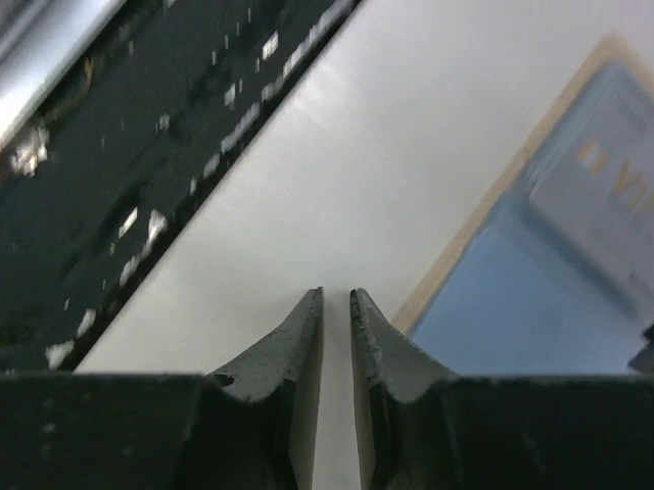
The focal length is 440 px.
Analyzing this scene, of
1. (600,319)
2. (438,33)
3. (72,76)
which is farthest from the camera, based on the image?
(600,319)

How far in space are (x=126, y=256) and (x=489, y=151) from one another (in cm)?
12.9

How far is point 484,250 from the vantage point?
159mm

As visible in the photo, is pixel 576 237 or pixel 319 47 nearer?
pixel 319 47

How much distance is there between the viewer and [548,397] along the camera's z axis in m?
0.032

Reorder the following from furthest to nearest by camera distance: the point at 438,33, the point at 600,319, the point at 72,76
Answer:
the point at 600,319 → the point at 438,33 → the point at 72,76

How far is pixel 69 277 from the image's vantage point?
134mm

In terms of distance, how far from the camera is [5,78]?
0.402 ft

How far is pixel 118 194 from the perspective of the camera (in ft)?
0.440

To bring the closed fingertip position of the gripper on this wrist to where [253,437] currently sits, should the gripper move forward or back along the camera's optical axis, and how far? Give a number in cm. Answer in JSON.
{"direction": "back", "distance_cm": 10.0}

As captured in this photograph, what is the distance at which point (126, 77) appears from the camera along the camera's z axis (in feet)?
0.426

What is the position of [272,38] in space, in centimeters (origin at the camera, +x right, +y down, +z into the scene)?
(-1.7, -6.5, 13.8)

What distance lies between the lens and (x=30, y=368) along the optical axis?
0.136 metres

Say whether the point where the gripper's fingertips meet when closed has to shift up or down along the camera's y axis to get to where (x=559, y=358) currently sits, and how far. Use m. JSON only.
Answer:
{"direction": "down", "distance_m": 0.028}

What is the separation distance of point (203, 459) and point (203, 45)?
0.128m

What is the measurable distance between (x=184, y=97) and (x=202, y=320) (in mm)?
70

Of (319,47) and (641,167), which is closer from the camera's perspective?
(319,47)

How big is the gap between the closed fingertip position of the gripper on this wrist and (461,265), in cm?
4.8

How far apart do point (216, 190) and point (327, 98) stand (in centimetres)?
4.7

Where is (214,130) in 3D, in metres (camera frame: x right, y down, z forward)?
(-0.035, -0.036, 0.138)

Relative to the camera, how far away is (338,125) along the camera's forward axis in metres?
0.147

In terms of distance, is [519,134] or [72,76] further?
[519,134]

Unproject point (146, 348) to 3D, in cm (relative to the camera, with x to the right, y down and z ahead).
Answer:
(-5.8, 3.3, 14.3)

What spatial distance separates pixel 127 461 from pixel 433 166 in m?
0.142

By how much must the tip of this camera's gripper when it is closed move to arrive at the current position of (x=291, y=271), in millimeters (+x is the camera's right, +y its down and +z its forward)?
(-14, -8, 1)

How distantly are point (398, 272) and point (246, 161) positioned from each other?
0.212 ft

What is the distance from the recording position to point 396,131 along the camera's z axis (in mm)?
151
